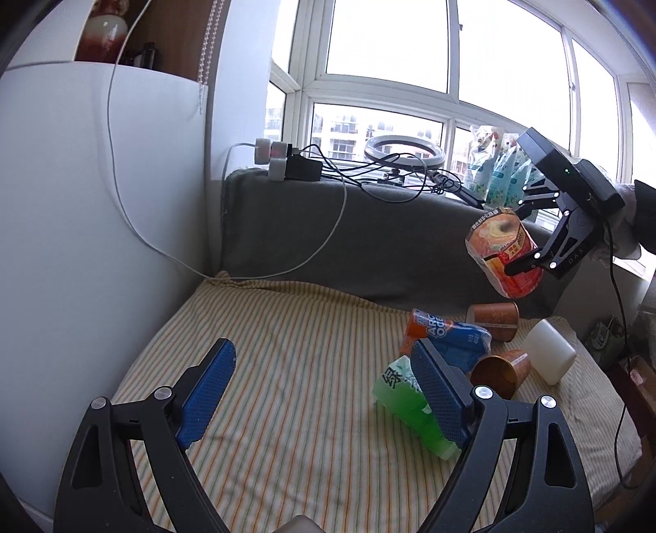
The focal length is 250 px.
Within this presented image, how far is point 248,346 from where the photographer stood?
31.7cm

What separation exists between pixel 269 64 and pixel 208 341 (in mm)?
737

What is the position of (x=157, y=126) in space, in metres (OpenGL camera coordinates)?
(-0.244, 0.215, -0.265)

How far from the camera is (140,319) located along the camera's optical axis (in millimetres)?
306

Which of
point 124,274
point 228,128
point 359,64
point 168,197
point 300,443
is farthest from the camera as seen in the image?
point 359,64

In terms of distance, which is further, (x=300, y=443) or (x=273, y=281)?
(x=273, y=281)

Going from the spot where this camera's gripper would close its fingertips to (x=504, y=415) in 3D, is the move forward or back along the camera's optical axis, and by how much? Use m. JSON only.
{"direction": "back", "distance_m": 0.076}

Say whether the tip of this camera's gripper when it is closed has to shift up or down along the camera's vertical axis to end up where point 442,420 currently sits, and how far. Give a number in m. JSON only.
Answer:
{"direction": "down", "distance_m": 0.019}

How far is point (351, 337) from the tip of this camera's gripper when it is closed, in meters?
0.236

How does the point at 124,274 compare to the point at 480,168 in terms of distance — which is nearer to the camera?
the point at 124,274

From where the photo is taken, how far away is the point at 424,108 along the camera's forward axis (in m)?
0.900

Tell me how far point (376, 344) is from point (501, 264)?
202 mm

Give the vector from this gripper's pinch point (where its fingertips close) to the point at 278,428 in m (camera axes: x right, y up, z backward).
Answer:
(-0.045, -0.121, -0.085)

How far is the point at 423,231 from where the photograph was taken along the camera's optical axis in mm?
410

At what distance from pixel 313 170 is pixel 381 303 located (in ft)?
0.890

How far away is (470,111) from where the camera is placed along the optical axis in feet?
2.833

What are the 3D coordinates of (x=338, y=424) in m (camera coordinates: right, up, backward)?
(0.016, -0.158, -0.228)

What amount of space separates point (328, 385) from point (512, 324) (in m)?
0.306

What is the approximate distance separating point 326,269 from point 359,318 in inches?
4.46

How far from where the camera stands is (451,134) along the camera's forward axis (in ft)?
3.103

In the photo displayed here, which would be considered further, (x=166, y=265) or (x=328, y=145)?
(x=328, y=145)

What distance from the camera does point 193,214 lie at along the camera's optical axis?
0.423 metres

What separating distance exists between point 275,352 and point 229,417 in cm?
11.2

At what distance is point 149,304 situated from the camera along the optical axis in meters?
0.329

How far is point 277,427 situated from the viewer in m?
0.216

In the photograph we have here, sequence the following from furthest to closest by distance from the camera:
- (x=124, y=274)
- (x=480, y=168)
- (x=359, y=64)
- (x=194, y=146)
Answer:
(x=359, y=64), (x=480, y=168), (x=194, y=146), (x=124, y=274)

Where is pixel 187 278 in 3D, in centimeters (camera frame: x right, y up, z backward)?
(-25.8, -1.1, -43.2)
